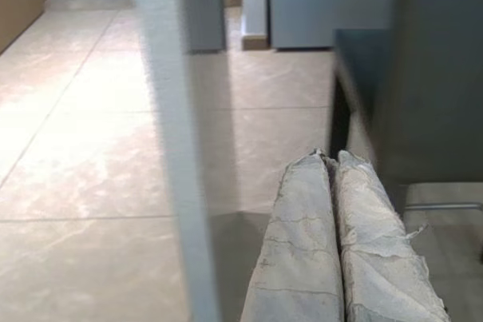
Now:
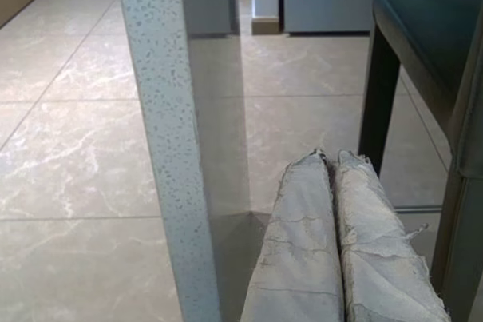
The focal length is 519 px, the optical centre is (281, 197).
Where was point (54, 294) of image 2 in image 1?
[75, 282]
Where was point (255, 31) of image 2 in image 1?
[245, 47]
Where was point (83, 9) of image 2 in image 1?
[86, 25]
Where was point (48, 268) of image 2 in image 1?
[68, 261]
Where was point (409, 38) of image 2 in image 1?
[353, 80]
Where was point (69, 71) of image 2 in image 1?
[76, 86]
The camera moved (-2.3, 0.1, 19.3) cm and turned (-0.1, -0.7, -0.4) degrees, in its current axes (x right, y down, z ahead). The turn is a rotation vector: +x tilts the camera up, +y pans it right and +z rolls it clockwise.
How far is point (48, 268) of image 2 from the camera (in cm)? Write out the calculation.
In image 1: (68, 261)
Lens distortion: small
With the camera's turn undone = (68, 261) rotated by (0.1, 0.7, 0.4) degrees = (75, 258)
Shift in x = 75 - 48 = 27 px
Pixels from centre = 75 - 281 = -206 px
Depth = (focal length · move right - pixels from centre · move ahead) / shift = (519 · (-2.3) - (-206) · 19.3) / 27 = (-1193.7 - (-3975.8)) / 27 = 2782.1 / 27 = 103.0 cm
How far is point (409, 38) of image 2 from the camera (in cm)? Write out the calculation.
In image 1: (353, 80)
Lens distortion: small
With the camera's turn undone = (353, 80) rotated by (0.1, 0.7, 0.4) degrees = (360, 79)
Shift in x = 360 - 409 = -49 px
Pixels from centre = 360 - 281 = 79 px
Depth = (focal length · move right - pixels from centre · move ahead) / shift = (519 · (-2.3) - 79 · 19.3) / (-49) = (-1193.7 - 1524.7) / (-49) = -2718.4 / (-49) = 55.5 cm
